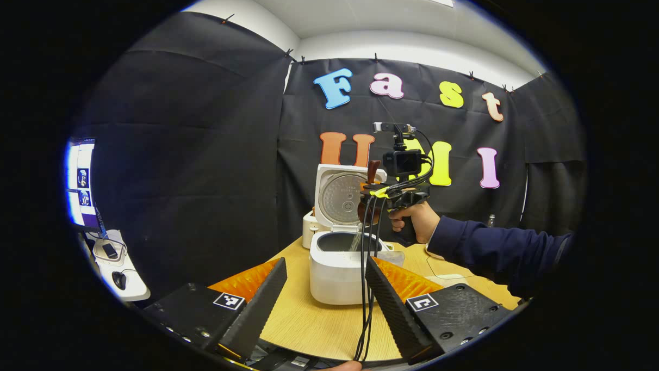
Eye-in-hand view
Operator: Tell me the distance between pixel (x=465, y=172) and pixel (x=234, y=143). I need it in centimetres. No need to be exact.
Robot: About 125 cm apart.
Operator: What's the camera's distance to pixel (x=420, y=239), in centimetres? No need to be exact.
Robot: About 32 cm from the camera.
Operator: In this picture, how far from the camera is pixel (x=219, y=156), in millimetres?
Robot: About 660 mm from the camera.
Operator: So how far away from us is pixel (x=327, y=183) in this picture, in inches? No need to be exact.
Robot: Looks like 21 in.
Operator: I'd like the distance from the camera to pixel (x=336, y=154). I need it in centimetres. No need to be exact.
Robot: The camera is 97 cm from pixel (x=336, y=154).
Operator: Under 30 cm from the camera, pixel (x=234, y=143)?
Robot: no
